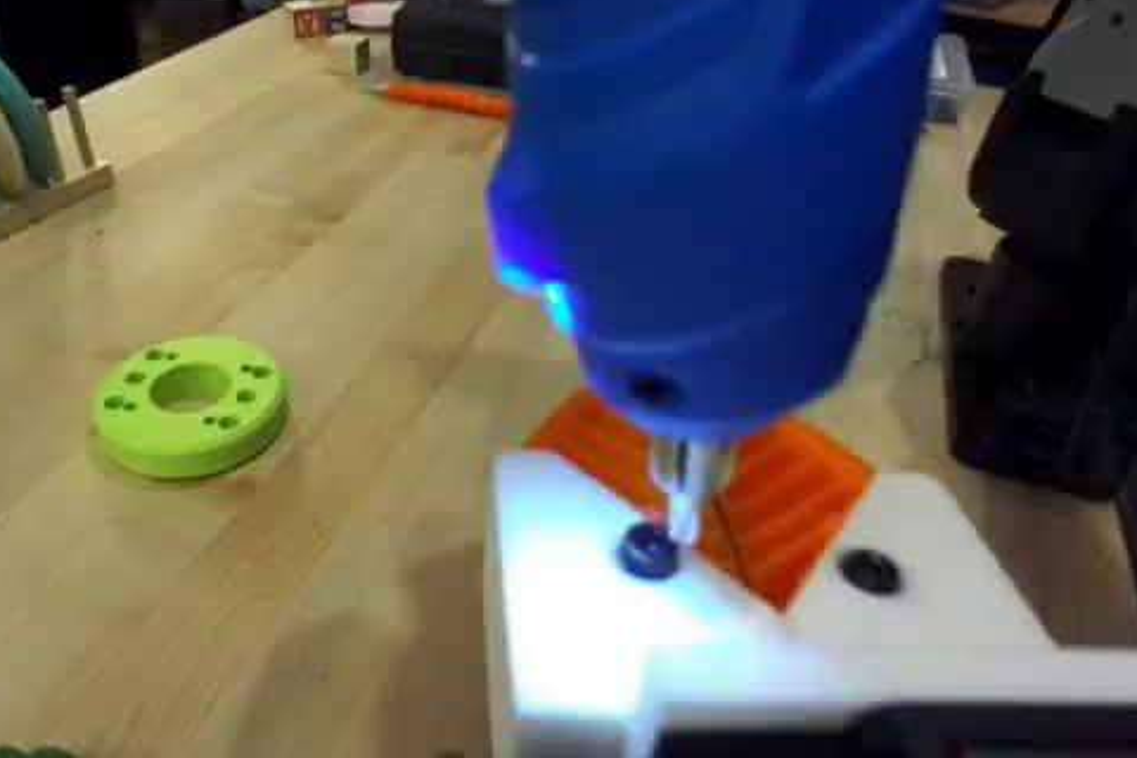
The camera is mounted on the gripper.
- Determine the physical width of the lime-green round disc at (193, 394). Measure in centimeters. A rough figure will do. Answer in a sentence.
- The span of the lime-green round disc at (193, 394) from edge to edge is 9 centimeters.
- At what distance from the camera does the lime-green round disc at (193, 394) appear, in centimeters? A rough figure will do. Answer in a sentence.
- Relative to the camera, the lime-green round disc at (193, 394) sits at a depth of 43 centimeters.
